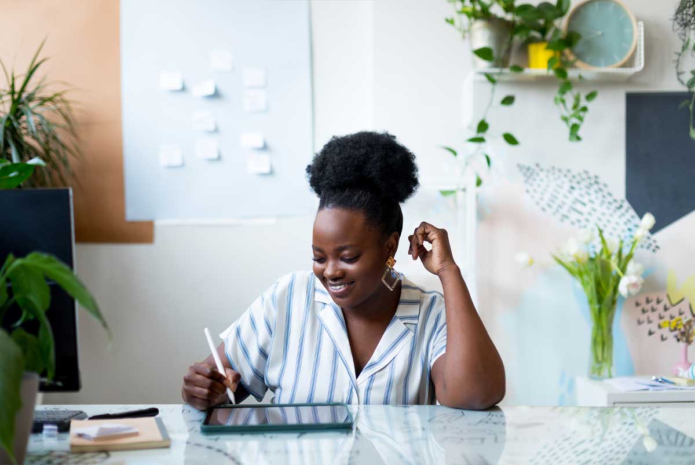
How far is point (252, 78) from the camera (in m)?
2.805
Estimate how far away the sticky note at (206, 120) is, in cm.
282.0
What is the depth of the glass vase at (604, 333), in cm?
256.1
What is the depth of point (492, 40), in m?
2.568
